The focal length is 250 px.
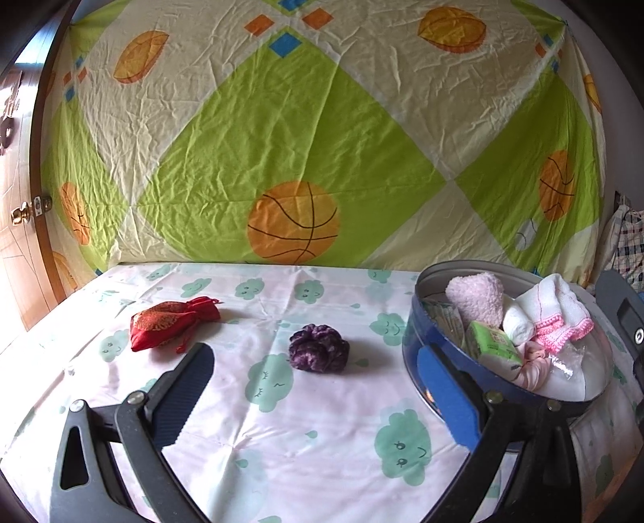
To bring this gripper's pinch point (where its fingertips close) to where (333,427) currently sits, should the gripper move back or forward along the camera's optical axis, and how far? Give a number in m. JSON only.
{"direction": "forward", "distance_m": 0.033}

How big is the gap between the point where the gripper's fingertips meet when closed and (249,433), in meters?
0.102

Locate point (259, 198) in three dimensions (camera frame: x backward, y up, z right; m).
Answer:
(-0.356, 0.118, -0.085)

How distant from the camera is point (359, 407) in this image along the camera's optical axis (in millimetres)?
181

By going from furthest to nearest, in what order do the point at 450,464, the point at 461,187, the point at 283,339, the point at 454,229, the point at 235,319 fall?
the point at 454,229 → the point at 461,187 → the point at 235,319 → the point at 283,339 → the point at 450,464

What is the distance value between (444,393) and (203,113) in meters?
0.428

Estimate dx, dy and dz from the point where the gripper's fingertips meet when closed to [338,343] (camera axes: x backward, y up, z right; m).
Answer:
(-0.082, -0.026, 0.021)

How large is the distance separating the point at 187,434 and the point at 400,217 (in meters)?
0.395

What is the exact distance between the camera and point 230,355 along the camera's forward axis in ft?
0.767

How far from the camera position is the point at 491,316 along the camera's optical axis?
21.3cm

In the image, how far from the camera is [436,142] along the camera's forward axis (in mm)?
299

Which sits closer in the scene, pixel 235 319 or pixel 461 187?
pixel 235 319

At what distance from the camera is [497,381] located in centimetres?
11.4

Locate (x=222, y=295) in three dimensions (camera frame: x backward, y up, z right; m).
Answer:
(-0.350, -0.030, -0.139)

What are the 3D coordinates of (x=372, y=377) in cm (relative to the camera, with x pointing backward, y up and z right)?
(-21.2, -9.6, 5.4)

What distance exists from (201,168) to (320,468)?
0.407m

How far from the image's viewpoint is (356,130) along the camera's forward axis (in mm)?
300

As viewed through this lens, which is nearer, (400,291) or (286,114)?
(286,114)

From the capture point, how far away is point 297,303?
0.332 m

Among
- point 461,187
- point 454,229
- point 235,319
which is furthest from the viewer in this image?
point 454,229

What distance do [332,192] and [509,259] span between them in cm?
38.2

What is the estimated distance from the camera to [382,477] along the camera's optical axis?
0.121 meters

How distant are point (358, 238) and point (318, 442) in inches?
12.37

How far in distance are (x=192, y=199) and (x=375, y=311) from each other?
336 mm

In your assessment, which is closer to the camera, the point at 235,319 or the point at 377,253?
the point at 235,319

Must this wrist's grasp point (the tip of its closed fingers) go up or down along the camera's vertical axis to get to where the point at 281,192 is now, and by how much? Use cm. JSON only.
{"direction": "up", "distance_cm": 15.8}

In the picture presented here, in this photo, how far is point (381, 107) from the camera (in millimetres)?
281
